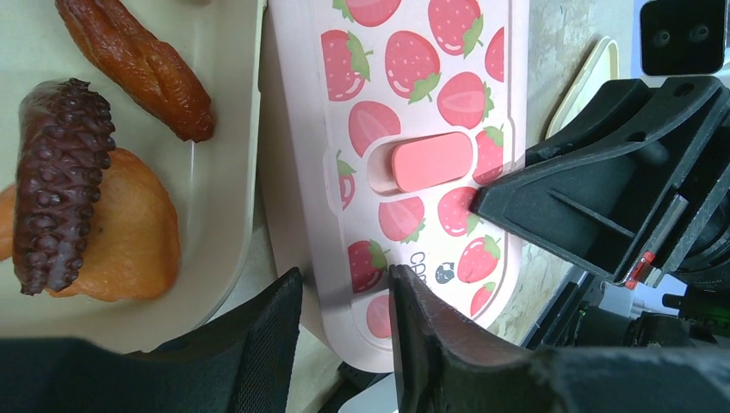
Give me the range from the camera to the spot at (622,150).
roughly 6.3 in
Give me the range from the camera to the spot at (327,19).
roughly 4.5 in
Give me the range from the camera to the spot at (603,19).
roughly 15.6 in
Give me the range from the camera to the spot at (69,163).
roughly 3.4 in
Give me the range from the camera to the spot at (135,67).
roughly 4.2 in
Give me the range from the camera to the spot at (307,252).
roughly 5.3 in
